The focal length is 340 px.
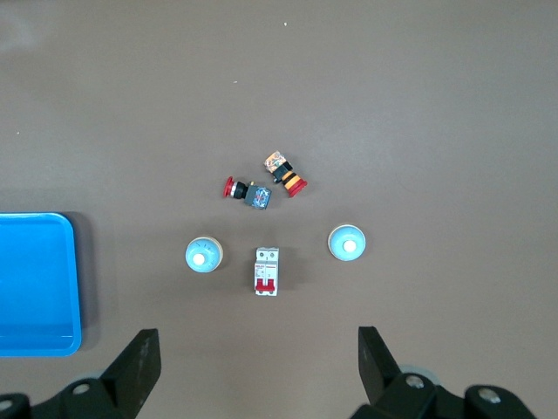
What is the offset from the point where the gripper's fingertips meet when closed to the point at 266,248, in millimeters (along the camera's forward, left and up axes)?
(440, 15, -7)

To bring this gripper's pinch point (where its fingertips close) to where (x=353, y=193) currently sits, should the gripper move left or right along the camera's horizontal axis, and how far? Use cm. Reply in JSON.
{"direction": "right", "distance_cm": 13.7}

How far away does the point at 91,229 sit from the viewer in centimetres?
61.2

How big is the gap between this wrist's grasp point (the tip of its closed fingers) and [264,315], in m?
0.471

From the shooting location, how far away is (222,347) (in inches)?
24.57

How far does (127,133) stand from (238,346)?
0.433 meters

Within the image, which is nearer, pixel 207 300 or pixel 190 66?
pixel 190 66

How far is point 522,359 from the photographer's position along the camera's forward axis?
0.600 meters

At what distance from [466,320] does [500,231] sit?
168 millimetres

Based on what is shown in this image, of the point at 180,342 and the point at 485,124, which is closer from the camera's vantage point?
the point at 485,124

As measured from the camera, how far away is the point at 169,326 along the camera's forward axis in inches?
24.59

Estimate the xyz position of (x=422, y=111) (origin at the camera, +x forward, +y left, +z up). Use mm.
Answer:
(569, -240, 169)

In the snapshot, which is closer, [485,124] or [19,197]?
[485,124]

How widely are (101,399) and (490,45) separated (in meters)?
0.689

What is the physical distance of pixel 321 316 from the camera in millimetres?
611

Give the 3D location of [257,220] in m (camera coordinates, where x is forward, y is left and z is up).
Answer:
(0.599, 0.041, -0.017)

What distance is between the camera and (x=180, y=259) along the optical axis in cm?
61.2

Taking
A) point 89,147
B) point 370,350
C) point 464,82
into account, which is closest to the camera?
point 370,350

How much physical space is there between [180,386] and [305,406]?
240mm

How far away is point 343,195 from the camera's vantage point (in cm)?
58.9

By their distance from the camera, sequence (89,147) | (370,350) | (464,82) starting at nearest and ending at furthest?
(370,350) < (464,82) < (89,147)

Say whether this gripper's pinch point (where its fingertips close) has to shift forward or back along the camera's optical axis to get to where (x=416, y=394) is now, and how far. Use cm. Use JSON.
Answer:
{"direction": "back", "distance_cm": 6.6}

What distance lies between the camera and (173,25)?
0.573 metres

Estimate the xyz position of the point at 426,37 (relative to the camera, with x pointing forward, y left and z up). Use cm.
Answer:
(55.7, -24.3, 28.8)

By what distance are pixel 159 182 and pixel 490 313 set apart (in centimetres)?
63.3

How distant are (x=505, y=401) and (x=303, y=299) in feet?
1.735

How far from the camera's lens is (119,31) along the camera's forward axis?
578mm
